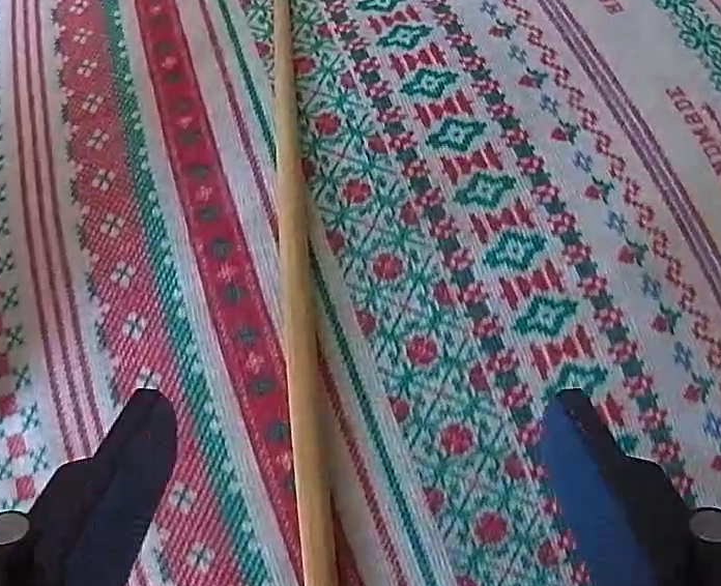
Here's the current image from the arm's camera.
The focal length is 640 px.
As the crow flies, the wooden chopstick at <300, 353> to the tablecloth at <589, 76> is 11.3 centimetres.
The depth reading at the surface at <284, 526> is 13.7 centimetres.
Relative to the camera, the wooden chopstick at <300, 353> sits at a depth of 14.5 centimetres.
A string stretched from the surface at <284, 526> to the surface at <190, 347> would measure 4.9 centimetres.
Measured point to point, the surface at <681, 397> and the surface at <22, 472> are 16.5 centimetres apart.
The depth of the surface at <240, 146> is 16.8 centimetres.
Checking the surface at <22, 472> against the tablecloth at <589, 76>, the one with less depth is the surface at <22, 472>.
